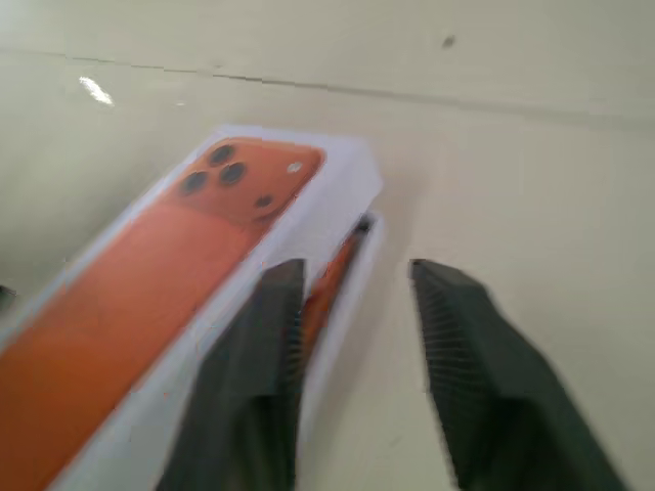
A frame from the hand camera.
what is distance of the spot at pixel (473, 289) to the camera
Answer in a sentence. Answer: The range from the camera to the spot at pixel (473, 289) is 3.0 inches.
what is distance of the spot at pixel (62, 288) to the camera
Answer in a sentence. Answer: The range from the camera to the spot at pixel (62, 288) is 6.2 inches.
what is distance of the spot at pixel (343, 267) to the camera
Answer in a sentence. Answer: The range from the camera to the spot at pixel (343, 267) is 6.1 inches.
